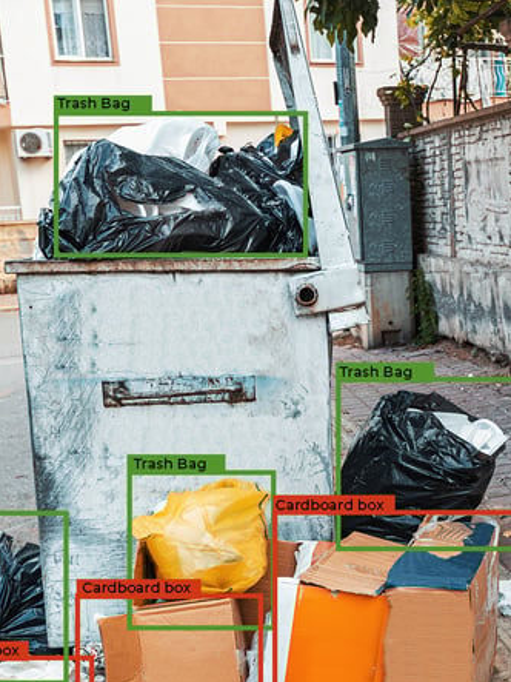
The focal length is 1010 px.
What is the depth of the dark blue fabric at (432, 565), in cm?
296.1
